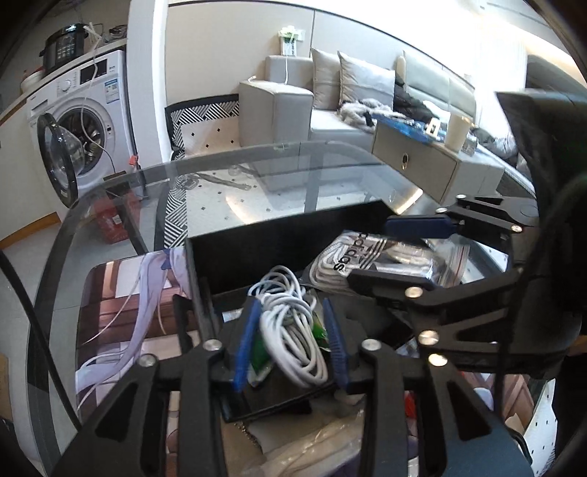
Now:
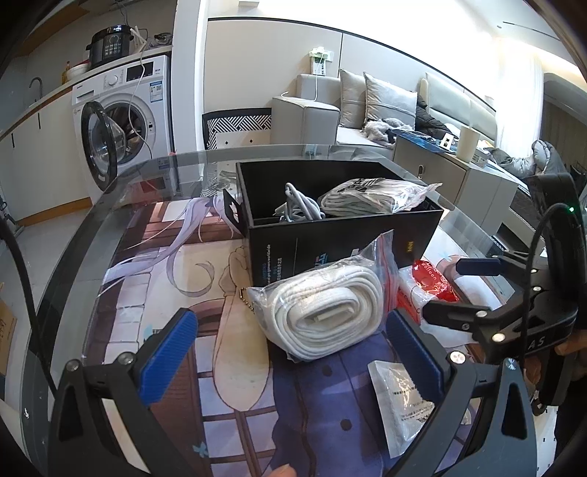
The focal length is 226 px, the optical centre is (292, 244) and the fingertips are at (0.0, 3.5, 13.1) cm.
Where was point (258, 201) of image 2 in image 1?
[224, 268]
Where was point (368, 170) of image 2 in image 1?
[364, 211]
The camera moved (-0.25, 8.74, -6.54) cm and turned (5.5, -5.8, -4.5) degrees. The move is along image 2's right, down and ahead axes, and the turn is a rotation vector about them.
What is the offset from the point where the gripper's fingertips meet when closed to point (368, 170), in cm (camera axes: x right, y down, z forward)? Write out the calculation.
In image 1: (364, 211)
Lens distortion: too large to triangulate
Depth by eye ≈ 25.7 cm
Right of the camera ≈ 9.5 cm
Down from the camera ≈ -9.1 cm
From the fingertips = (right, down, depth) - fingertips = (9.5, -9.1, 25.7) - (0.0, 3.5, 13.1) = (9.5, -12.6, 12.6) cm
Between the fingers? no
